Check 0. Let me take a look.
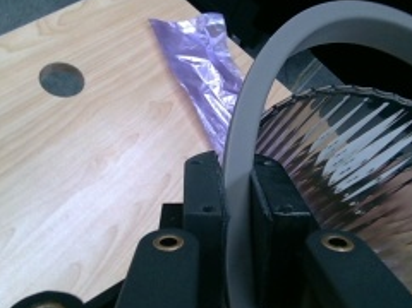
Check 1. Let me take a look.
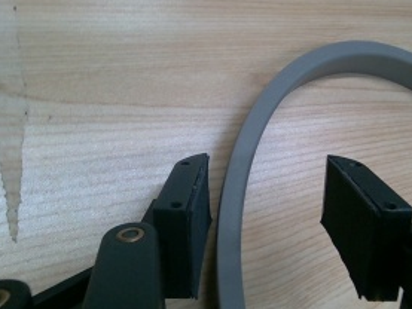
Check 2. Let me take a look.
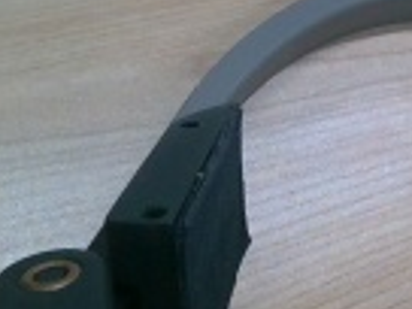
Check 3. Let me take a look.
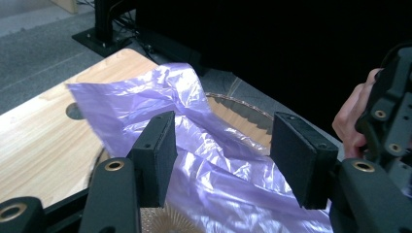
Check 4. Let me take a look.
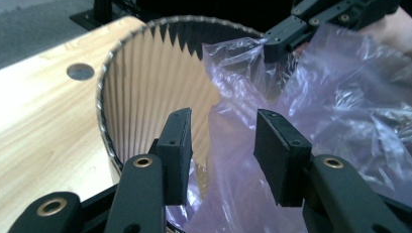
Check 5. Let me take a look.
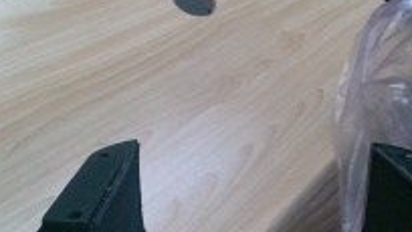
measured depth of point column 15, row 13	16 inches
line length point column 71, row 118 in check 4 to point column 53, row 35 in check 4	52 inches
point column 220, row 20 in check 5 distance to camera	19 inches
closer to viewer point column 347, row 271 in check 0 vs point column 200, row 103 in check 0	Point column 347, row 271 in check 0
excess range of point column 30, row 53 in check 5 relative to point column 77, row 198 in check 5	12 inches
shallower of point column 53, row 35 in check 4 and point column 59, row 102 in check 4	Point column 59, row 102 in check 4
